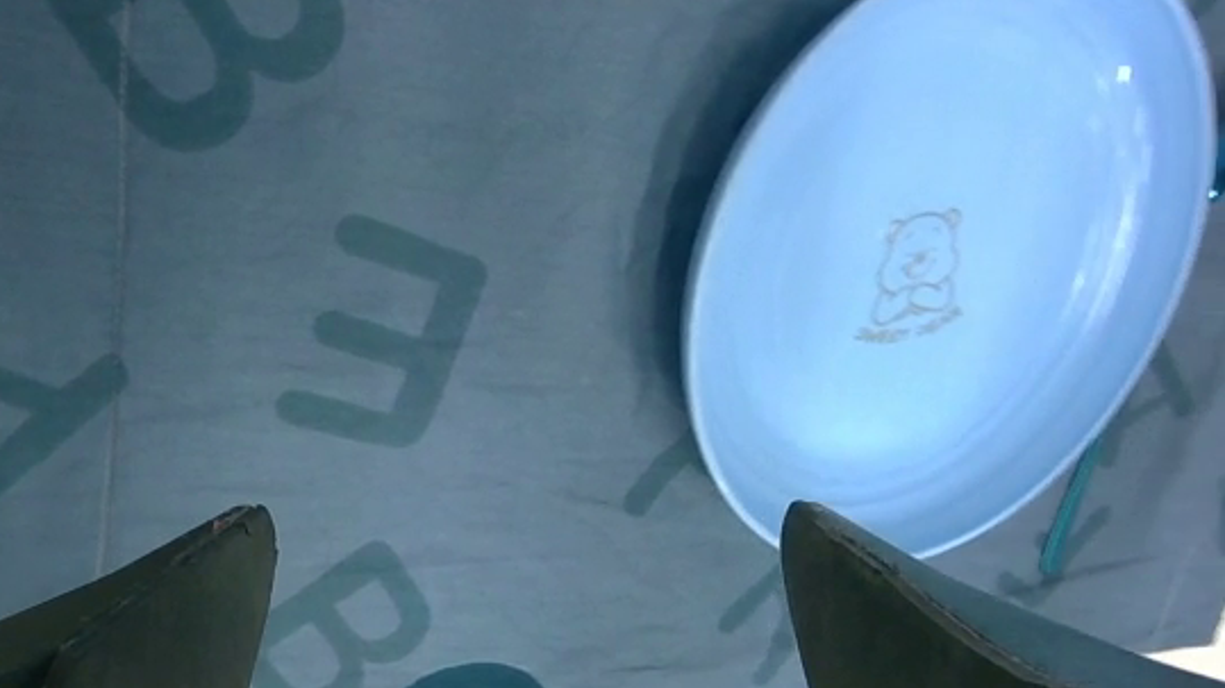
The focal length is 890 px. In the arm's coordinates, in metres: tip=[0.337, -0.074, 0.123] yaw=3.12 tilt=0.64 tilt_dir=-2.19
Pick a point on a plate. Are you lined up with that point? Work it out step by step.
Plate: pixel (951, 241)
Spot straight below the gripper: (380, 363)
Error right in the picture ≈ 0.191 m
Error up in the picture ≈ 0.021 m
Picture right, in the arm's axes = (cos(yaw), sin(yaw)) = (cos(3.12), sin(3.12)) = (-1.000, 0.022)
Picture up, in the arm's axes = (-sin(yaw), cos(yaw)) = (-0.022, -1.000)
Move = error right × picture right + error up × picture up = 0.191 × (-1.000, 0.022) + 0.021 × (-0.022, -1.000) = (-0.191, -0.017) m
Target = tip + move = (0.337, -0.074) + (-0.191, -0.017) = (0.146, -0.091) m
Distance to move = √((-0.191)² + (-0.017)²) = 0.192 m
Lined up (within 0.02 m)? 0.192 ≥ 0.02, so no
